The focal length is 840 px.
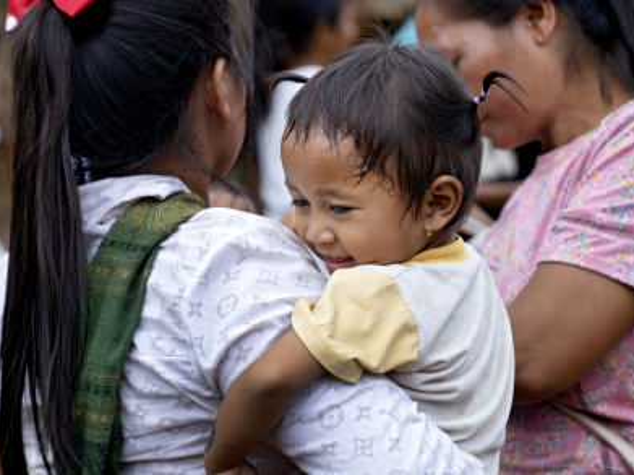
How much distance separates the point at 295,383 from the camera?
1249 mm

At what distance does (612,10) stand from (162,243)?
1.24 metres

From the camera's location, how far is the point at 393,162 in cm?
139

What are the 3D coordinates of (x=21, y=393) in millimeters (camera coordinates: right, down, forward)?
(-515, 272, 1467)

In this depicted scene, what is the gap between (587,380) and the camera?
1736mm

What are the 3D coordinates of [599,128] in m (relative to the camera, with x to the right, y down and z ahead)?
(0.61, -0.24, 1.81)

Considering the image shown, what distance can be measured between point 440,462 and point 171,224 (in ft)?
1.88

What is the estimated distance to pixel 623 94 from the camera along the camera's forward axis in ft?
6.44

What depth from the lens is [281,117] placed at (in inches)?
159

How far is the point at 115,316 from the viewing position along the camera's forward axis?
1351 mm

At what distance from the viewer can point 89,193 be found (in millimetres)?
1455

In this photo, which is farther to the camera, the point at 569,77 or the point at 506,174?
the point at 506,174

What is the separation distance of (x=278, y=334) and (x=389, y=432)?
0.22 meters

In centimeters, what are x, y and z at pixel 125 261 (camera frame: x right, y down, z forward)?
(-31, 4, 136)

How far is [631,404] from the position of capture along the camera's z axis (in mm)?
1726

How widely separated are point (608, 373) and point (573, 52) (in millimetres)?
745

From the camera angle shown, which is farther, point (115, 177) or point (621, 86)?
point (621, 86)

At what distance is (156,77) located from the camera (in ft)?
4.75

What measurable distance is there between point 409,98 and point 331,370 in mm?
476

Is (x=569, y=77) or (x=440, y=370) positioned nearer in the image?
(x=440, y=370)

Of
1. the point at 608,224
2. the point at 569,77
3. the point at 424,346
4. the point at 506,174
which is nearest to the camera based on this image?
the point at 424,346

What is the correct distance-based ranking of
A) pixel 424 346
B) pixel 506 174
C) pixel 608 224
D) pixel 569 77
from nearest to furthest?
pixel 424 346
pixel 608 224
pixel 569 77
pixel 506 174

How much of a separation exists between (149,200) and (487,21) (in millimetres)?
938
